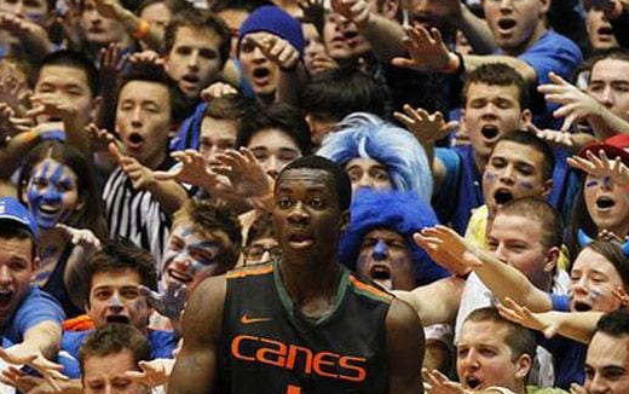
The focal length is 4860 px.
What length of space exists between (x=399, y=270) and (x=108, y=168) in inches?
90.2

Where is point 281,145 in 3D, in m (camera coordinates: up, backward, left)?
(0.20, -18.80, 0.13)

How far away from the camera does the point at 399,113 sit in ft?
63.7

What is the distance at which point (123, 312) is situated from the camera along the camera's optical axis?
692 inches

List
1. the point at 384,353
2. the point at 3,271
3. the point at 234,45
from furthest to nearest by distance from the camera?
the point at 234,45
the point at 3,271
the point at 384,353

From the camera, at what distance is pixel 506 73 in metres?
18.8

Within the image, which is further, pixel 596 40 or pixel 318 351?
pixel 596 40

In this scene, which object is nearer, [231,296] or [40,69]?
[231,296]

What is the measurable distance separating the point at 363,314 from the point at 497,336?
5.67 ft

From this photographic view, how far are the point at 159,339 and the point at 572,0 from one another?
11.7 ft

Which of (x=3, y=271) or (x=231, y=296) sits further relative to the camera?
(x=3, y=271)

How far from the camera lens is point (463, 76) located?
64.2ft

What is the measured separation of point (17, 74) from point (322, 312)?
5678mm

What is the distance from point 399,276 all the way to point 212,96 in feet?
7.02

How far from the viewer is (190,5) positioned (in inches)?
844

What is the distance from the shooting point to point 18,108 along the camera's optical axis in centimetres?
2021

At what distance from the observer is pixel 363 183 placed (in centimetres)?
1822

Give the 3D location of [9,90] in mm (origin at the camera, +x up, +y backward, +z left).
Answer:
(445, -20195, 1269)

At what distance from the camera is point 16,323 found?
17820mm

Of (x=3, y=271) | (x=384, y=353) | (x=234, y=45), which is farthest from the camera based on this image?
(x=234, y=45)

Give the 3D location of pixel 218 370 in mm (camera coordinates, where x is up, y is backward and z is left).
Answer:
(-541, -15140, 300)

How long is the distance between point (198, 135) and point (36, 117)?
110 centimetres

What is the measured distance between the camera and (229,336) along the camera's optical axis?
1509 centimetres
